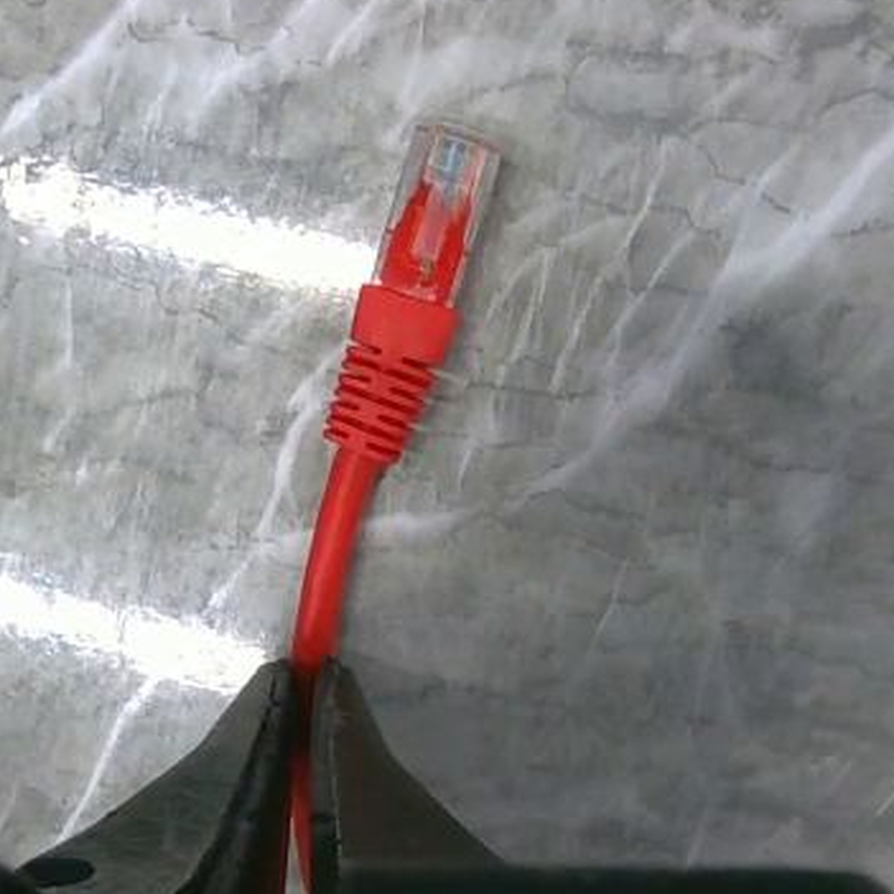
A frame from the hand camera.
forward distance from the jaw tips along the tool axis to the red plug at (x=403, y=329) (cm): 2.8
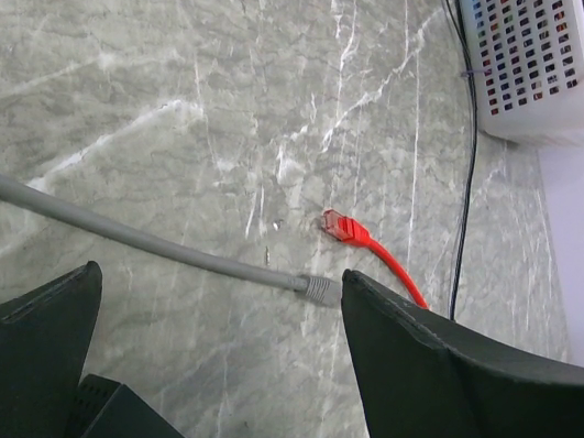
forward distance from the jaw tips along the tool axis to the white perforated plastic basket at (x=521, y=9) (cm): 34.3
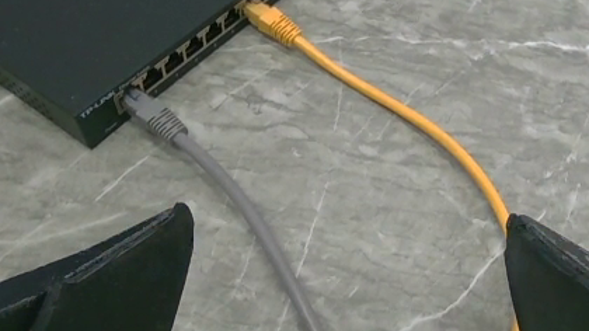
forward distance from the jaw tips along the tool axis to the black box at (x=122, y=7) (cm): 15.4
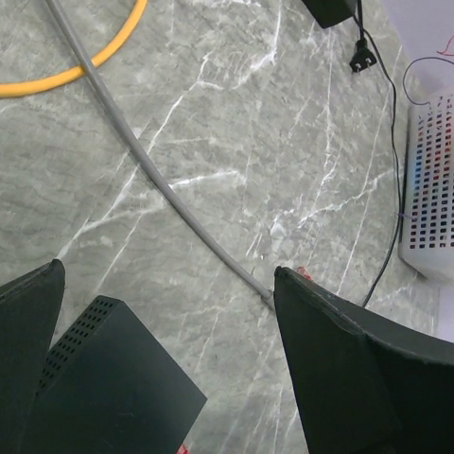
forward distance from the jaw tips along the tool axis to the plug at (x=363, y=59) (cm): 37.6
